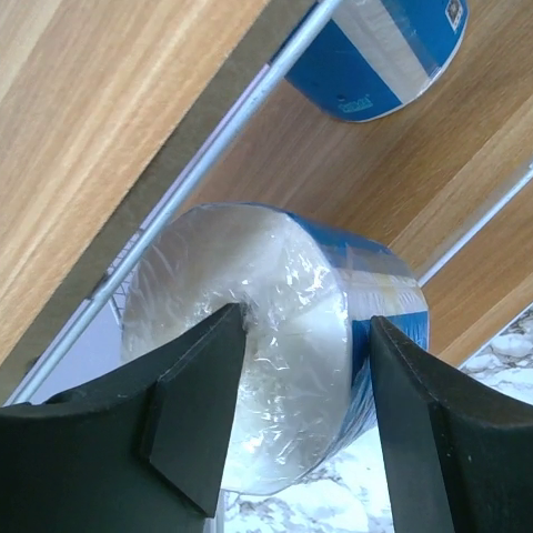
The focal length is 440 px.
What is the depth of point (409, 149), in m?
0.246
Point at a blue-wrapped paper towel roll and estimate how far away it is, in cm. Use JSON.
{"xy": [310, 282], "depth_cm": 13.5}
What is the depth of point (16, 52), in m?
0.157
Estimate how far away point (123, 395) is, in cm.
7.6
